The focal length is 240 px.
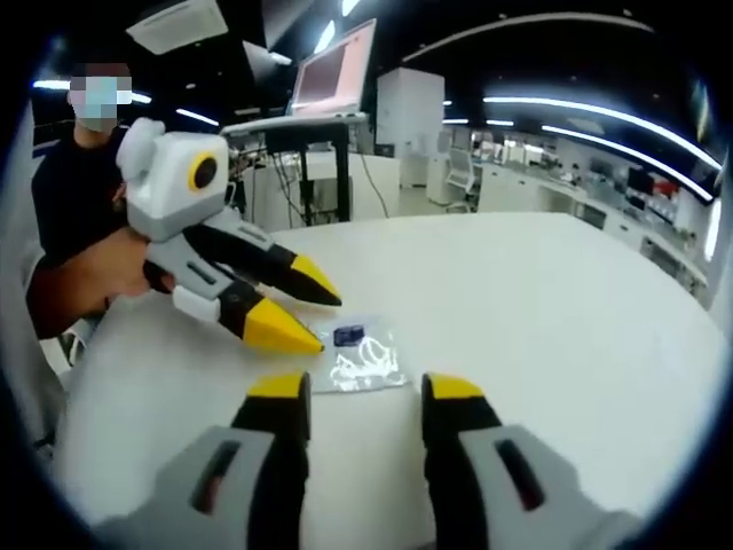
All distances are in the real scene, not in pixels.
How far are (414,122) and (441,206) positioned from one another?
1867 millimetres

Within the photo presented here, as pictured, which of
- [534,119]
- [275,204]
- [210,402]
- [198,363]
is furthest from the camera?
[534,119]

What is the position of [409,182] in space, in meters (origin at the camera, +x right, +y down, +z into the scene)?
(0.826, -1.709, 4.289)

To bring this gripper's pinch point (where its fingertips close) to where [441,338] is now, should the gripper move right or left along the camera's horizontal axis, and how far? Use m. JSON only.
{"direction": "right", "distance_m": 0.044}

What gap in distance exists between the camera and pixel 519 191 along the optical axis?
201.4cm

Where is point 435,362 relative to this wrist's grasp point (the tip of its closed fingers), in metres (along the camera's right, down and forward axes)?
(0.035, 0.003, 0.018)

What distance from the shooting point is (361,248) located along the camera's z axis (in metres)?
0.295

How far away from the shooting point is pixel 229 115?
165.78 inches

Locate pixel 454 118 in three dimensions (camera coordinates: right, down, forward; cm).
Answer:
(201.8, -353.0, 441.9)

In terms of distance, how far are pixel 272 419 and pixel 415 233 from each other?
310 mm

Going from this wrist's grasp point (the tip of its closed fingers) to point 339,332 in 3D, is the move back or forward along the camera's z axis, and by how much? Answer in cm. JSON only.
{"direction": "forward", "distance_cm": 4.2}

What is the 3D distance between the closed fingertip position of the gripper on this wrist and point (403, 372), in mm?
18

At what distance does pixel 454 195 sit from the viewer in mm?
3280

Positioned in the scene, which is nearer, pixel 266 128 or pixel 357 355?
pixel 357 355

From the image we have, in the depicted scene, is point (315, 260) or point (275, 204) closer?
point (315, 260)

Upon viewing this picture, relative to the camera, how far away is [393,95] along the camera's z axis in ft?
12.000

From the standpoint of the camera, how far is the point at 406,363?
14.6 cm

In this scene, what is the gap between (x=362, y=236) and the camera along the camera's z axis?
0.327 m

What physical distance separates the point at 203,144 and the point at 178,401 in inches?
6.61

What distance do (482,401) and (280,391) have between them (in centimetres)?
8.5

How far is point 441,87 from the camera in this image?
11.698 feet

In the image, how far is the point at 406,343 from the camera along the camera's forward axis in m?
0.162

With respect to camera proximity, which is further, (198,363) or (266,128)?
(266,128)

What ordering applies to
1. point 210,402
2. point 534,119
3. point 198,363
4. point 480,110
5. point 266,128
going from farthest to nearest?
point 480,110 → point 534,119 → point 266,128 → point 198,363 → point 210,402

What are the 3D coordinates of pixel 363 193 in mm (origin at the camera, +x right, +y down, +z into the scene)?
(-16, -628, 1822)

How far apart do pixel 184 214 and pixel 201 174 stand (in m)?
0.029

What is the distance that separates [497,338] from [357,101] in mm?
438
